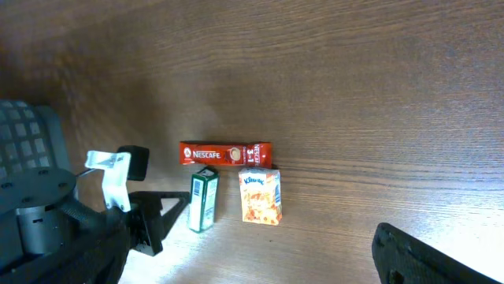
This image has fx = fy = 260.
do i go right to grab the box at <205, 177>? no
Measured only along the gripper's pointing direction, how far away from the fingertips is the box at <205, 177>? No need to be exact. Around 24 cm forward.
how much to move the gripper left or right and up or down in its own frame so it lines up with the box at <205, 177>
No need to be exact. It's 7 cm left and 13 cm down in the gripper's frame.
